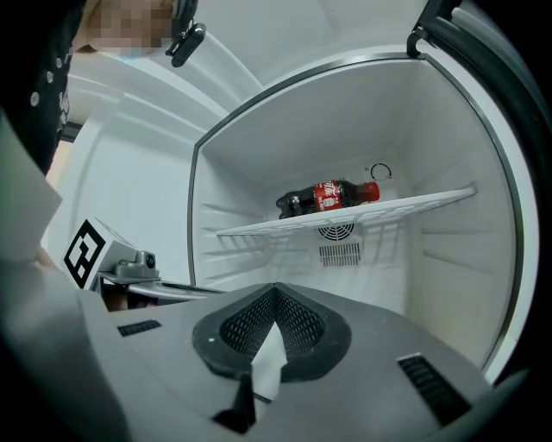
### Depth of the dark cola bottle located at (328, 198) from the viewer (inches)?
6.8

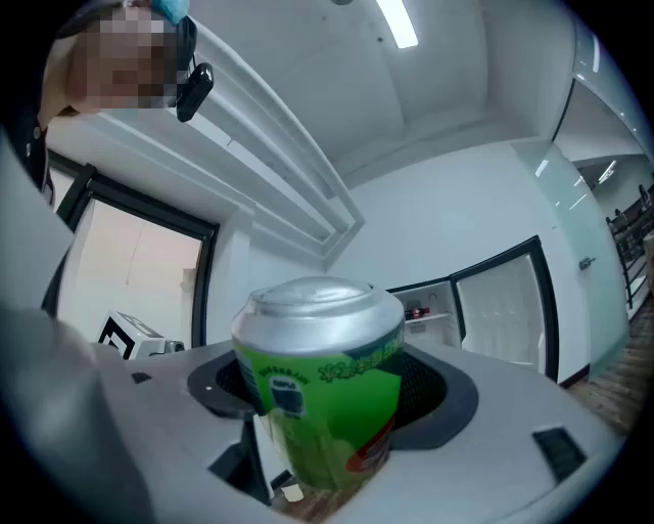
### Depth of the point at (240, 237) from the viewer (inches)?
32.0

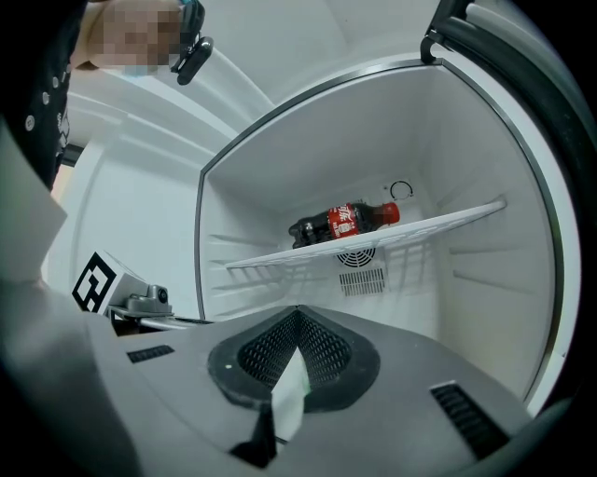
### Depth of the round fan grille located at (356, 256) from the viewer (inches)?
10.3

